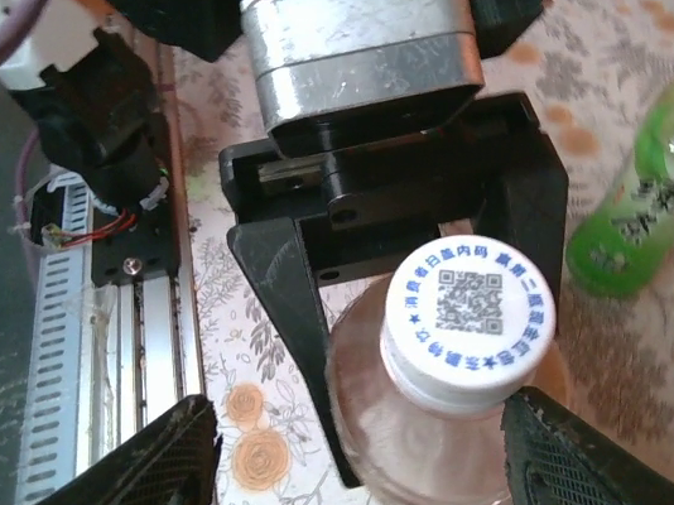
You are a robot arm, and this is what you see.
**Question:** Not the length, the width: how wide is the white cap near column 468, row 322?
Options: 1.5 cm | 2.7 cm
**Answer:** 2.7 cm

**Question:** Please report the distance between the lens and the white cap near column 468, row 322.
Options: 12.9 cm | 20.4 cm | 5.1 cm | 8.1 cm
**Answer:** 8.1 cm

